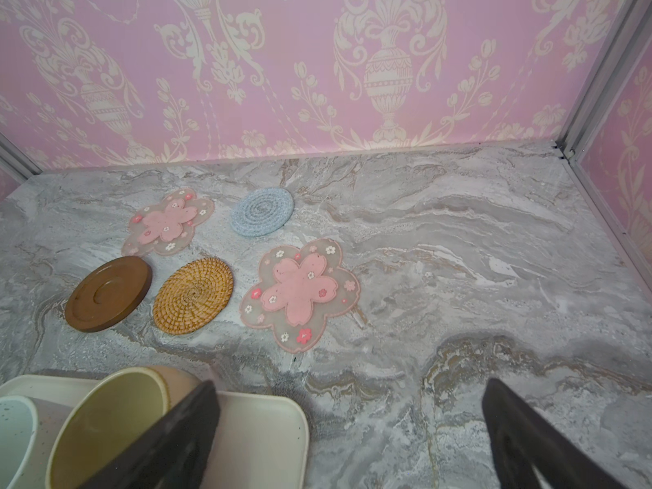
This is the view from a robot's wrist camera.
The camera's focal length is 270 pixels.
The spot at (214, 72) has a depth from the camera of 491 millimetres.
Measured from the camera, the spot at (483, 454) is 230 millimetres away.
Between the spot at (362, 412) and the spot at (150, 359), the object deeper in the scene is the spot at (150, 359).
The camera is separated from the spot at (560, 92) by 416 millimetres.
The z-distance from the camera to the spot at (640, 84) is 336 millimetres.
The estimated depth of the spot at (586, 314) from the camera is 275 millimetres.
